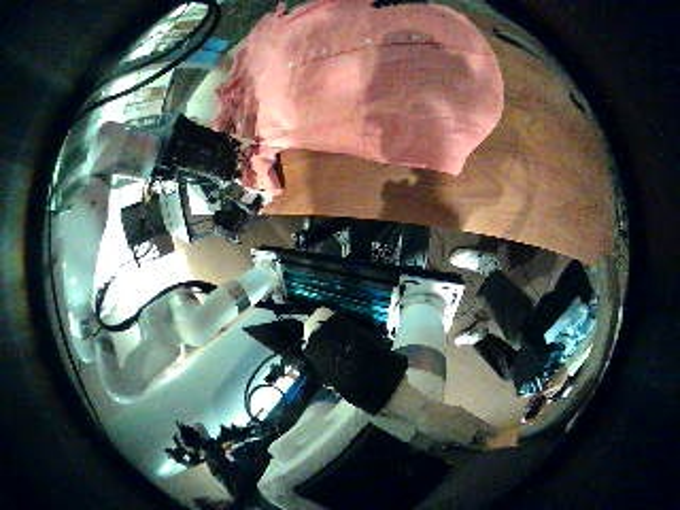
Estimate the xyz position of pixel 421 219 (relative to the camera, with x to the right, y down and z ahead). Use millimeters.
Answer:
(124, -44, 209)

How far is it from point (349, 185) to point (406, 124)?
12.2 cm

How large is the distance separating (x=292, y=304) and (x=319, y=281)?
176 millimetres

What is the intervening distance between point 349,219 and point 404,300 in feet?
1.655

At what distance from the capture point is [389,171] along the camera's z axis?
0.675 feet

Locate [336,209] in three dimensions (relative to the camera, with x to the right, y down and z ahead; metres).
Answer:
(0.004, -0.071, 0.268)

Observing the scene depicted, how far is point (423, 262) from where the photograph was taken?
2.150ft

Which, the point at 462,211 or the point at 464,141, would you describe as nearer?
the point at 464,141

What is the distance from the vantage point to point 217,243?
230.5 cm

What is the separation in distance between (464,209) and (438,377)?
218 mm

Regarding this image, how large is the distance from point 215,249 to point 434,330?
317.5cm

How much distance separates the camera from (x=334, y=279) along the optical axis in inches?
15.69

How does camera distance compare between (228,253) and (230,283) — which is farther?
(228,253)

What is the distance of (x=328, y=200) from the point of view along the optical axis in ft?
0.885

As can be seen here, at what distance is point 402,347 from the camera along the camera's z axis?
214 millimetres

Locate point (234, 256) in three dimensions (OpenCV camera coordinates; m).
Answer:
(-1.445, 0.075, 2.103)

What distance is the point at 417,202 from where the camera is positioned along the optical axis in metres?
0.204

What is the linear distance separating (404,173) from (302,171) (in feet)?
0.574

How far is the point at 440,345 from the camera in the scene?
0.199 metres

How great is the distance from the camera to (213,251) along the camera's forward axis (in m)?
2.538

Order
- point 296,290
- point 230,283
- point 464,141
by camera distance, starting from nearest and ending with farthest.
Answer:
point 464,141 → point 230,283 → point 296,290

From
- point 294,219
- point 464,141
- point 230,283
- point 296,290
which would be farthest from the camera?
point 294,219

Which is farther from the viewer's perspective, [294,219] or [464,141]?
[294,219]
